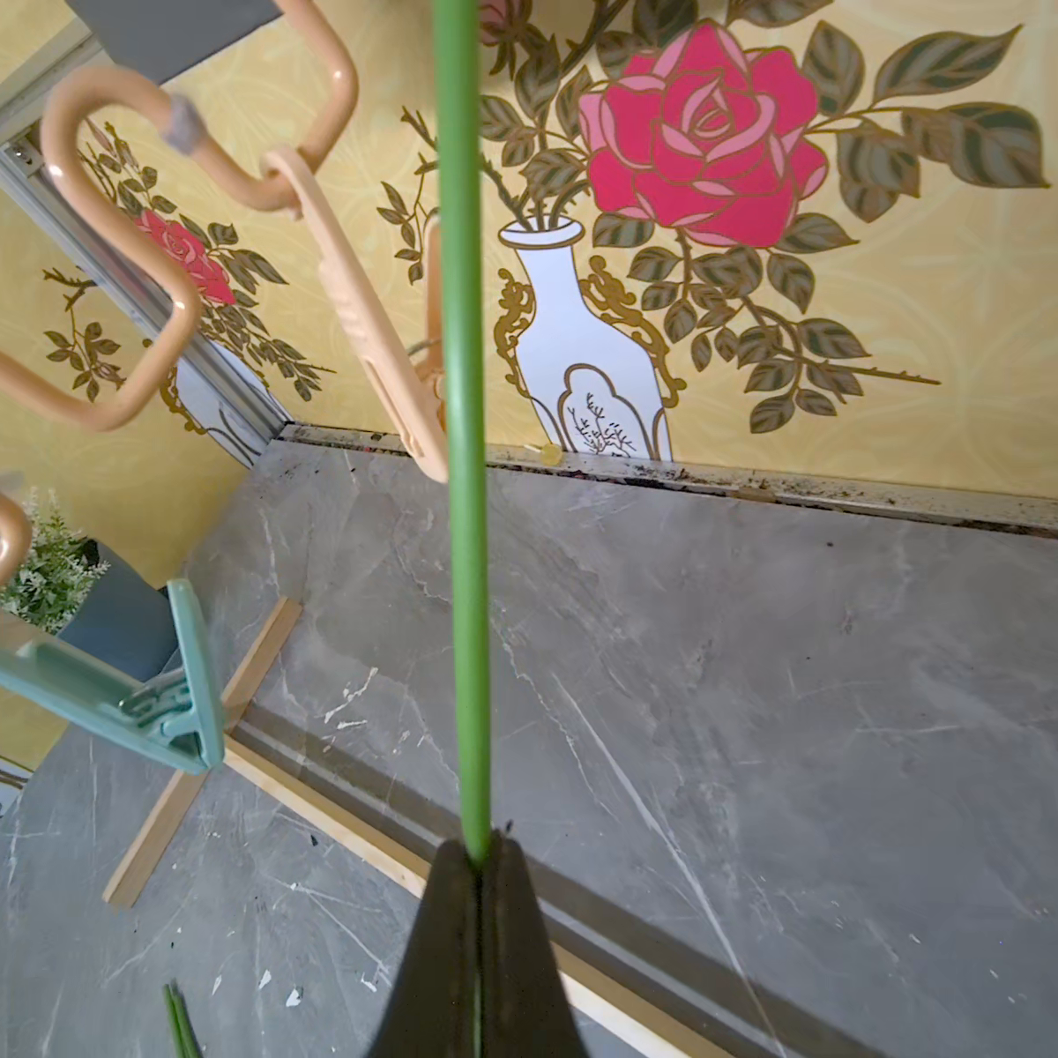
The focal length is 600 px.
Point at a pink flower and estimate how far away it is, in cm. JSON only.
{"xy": [704, 163], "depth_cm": 33.6}
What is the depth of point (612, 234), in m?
0.394
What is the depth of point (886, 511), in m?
0.411
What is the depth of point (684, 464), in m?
0.508
